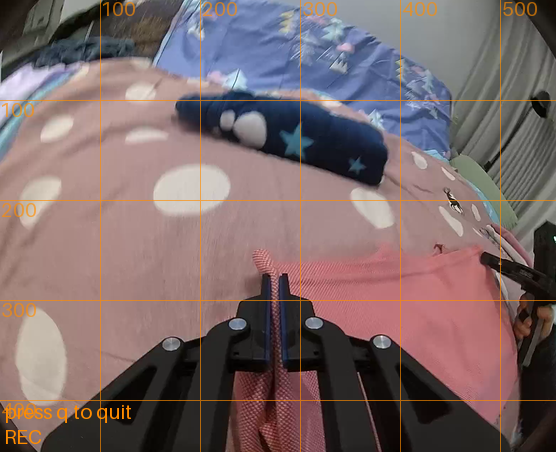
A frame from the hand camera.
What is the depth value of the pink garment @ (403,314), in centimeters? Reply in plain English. I'd estimate 14.4 cm.
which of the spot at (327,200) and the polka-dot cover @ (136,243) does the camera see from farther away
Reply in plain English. The spot at (327,200) sits farther back.
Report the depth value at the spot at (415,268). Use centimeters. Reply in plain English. I'd estimate 18.2 cm.
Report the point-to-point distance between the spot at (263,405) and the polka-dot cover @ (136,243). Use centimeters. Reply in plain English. It comes to 13.1 cm.
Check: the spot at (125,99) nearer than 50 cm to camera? Yes
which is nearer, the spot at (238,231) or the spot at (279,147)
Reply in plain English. The spot at (238,231) is nearer the lens.
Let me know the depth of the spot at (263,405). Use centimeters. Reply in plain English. I'd say 7.6 cm.
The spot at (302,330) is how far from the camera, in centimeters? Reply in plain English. Maybe 7.7 cm.
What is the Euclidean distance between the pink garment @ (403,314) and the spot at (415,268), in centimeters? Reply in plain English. The distance is about 5.9 cm.
